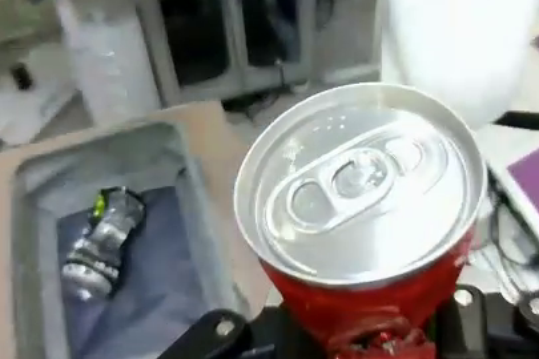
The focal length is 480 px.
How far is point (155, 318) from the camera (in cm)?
45.7
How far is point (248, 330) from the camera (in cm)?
9.9
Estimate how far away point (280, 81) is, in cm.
200.3
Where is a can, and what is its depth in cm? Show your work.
Location: (362, 188)
Edges: (267, 271), (476, 143)
Apparent span = sqrt((476 - 267)**2 + (271 - 143)**2) = 245 px
True span ~ 4.8 cm
Distance = focal length * true span / apparent span = 480 * 4.8 / 245 = 9.4 cm
